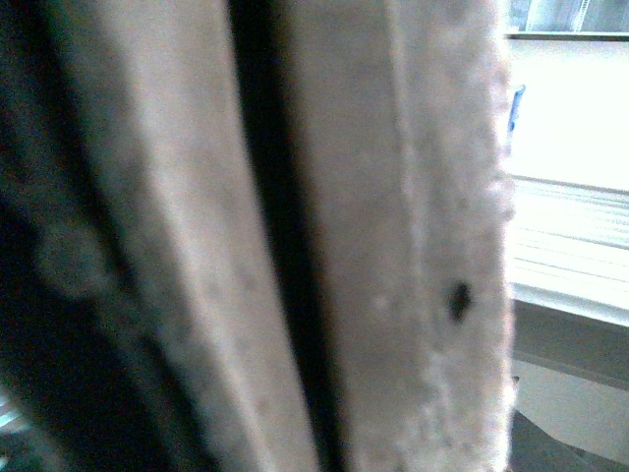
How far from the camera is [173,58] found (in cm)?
5.4
